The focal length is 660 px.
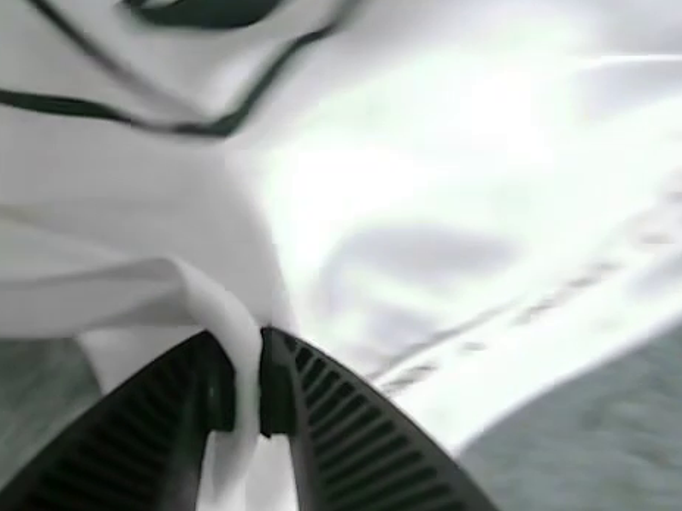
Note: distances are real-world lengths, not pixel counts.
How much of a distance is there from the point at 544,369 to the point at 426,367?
27mm

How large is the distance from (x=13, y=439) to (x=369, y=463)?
0.108m

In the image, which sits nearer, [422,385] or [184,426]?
[184,426]

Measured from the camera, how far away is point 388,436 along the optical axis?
9.9cm

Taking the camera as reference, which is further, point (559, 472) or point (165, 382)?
point (559, 472)

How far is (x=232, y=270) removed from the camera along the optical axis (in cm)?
14.1

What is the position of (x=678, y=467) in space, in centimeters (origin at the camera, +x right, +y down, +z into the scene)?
(8.6, 5.4, 17.5)

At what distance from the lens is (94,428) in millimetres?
96

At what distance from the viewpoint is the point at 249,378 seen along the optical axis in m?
0.130

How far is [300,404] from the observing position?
10.8 centimetres

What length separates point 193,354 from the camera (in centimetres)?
11.9

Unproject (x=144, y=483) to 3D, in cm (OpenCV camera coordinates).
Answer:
(-2.6, 3.0, 8.9)

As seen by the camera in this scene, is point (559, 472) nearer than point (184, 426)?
No

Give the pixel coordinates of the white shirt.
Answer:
[466,162]

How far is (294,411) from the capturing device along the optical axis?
0.108 metres

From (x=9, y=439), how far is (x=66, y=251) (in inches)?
2.11

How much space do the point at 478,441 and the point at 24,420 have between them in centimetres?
11.1

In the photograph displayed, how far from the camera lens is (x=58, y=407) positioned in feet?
0.517
